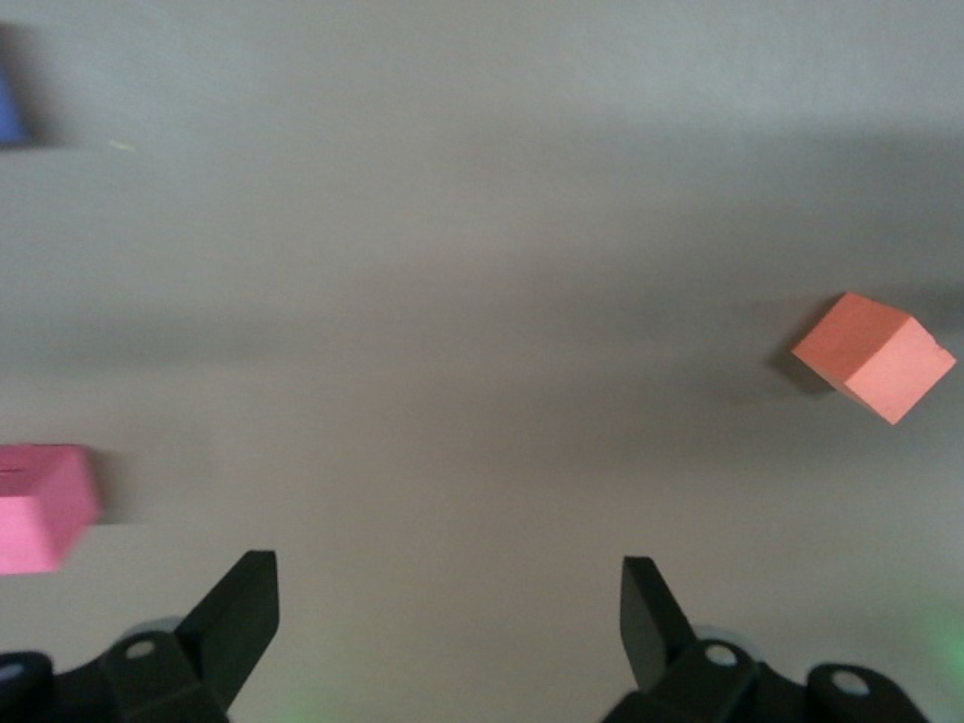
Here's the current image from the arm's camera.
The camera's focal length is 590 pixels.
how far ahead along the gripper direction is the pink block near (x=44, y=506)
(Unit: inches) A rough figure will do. About 8 inches along the axis.
